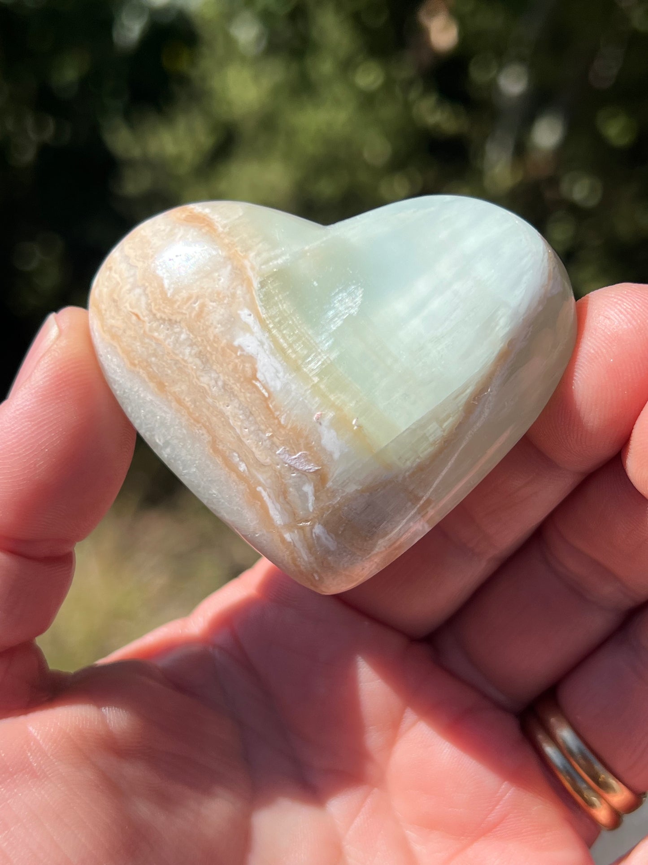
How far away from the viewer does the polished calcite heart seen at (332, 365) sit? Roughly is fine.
Approximately 13 cm
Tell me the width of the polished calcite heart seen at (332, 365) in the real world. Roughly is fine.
Approximately 6 cm
